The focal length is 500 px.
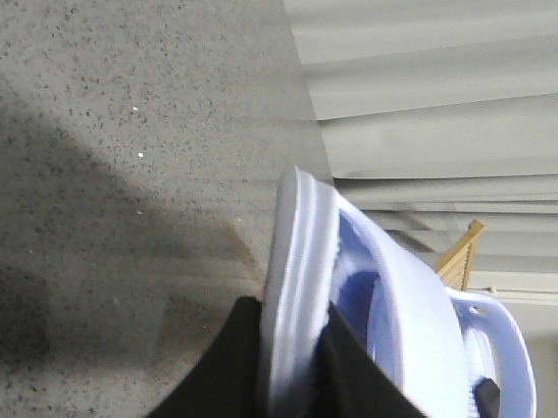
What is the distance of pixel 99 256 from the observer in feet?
0.87

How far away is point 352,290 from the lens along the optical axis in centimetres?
15.8

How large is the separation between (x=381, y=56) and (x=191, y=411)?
686 mm

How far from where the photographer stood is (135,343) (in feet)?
0.99

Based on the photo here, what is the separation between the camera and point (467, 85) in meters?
0.68

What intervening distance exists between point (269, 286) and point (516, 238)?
1128 mm

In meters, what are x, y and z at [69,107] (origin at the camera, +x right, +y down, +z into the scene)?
(-0.100, -0.049, 0.242)

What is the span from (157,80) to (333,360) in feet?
0.88

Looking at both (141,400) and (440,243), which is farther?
(440,243)

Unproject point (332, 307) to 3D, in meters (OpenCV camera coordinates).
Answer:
(0.011, 0.021, 0.107)

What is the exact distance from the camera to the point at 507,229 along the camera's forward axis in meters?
1.07

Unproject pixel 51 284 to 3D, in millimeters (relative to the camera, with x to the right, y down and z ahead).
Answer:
(-104, 35, 234)

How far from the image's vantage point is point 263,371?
0.301ft

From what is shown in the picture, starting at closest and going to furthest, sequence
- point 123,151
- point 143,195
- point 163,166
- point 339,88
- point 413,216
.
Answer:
point 123,151
point 143,195
point 163,166
point 339,88
point 413,216

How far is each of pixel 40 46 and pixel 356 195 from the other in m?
0.87

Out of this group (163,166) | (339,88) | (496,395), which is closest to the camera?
(163,166)

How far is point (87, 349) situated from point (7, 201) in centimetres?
9.1

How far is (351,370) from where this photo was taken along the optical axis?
84 mm

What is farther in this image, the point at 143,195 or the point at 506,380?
the point at 506,380

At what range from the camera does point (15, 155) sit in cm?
21.1

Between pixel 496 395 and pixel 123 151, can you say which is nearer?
pixel 123 151

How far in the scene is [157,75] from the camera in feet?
1.04

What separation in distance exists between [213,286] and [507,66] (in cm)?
50.1
